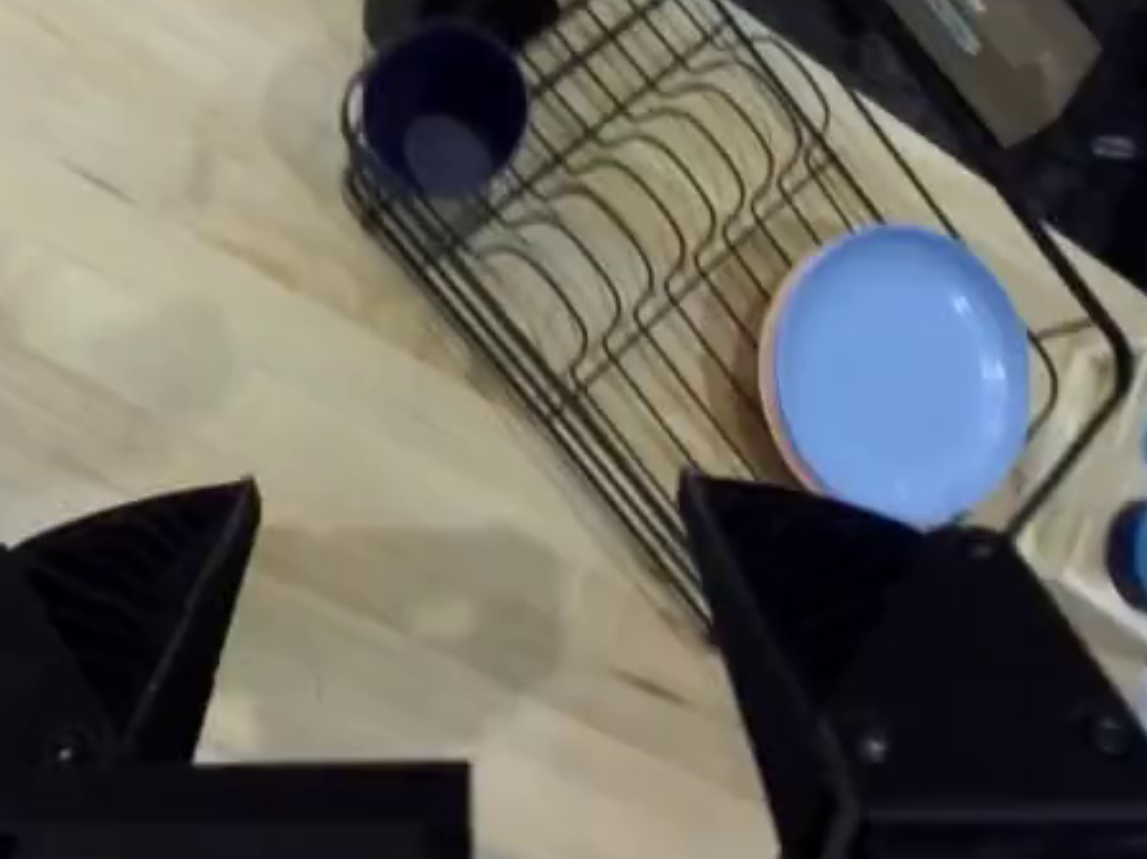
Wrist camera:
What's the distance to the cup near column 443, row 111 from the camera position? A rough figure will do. 507 millimetres
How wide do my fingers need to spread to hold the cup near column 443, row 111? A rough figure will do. 83 millimetres
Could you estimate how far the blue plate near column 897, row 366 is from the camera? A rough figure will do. 564 millimetres
